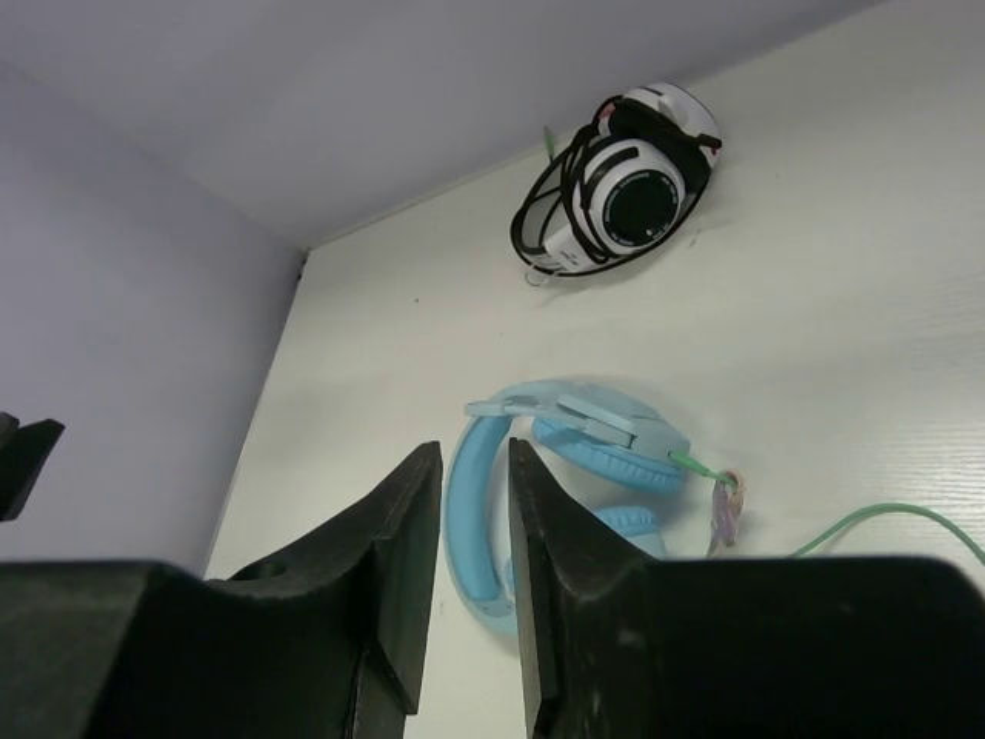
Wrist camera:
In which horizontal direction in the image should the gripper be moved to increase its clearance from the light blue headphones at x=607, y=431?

left

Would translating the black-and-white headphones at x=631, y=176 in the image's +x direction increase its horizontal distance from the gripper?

yes

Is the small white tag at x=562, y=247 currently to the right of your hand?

yes

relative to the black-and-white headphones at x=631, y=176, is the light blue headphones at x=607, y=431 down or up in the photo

down

